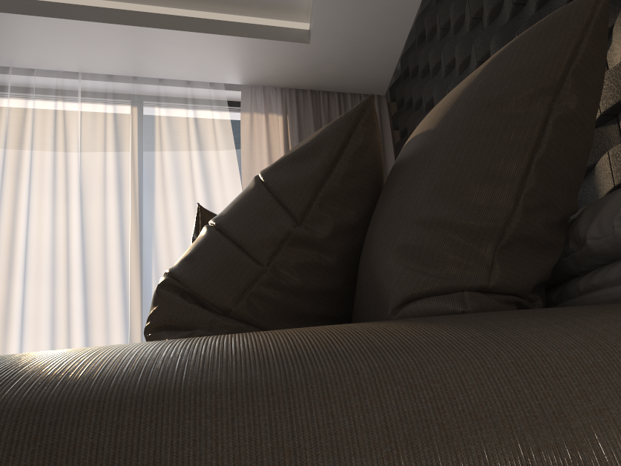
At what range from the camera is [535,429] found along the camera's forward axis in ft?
1.33

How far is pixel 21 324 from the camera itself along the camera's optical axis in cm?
358

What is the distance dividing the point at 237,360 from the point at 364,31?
3.35 m

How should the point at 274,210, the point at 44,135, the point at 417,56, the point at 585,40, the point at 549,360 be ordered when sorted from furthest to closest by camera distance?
the point at 44,135 > the point at 417,56 > the point at 274,210 > the point at 585,40 > the point at 549,360

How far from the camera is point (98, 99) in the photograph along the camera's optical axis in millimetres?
3927

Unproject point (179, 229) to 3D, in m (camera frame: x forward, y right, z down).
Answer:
(3.88, -0.75, -0.02)

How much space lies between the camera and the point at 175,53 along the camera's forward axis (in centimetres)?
376

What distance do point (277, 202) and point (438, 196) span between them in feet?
0.99

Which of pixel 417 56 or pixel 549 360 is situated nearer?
pixel 549 360

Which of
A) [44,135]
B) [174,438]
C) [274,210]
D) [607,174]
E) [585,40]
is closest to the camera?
[174,438]

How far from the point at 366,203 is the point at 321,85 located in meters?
3.23

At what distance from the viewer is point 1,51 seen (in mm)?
3695

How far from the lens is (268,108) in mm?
4135

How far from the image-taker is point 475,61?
2.57 meters

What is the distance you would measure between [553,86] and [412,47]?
2944 mm

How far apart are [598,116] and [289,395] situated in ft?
4.87

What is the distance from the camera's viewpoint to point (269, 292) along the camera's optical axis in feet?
3.52

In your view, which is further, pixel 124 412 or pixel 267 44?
pixel 267 44

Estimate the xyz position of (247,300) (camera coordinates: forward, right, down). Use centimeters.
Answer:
(107, -10, 11)

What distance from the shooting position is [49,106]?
3886 millimetres

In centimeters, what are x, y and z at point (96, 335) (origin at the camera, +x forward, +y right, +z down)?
(357, -110, 53)

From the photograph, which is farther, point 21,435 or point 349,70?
point 349,70

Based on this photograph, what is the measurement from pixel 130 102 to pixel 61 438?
149 inches
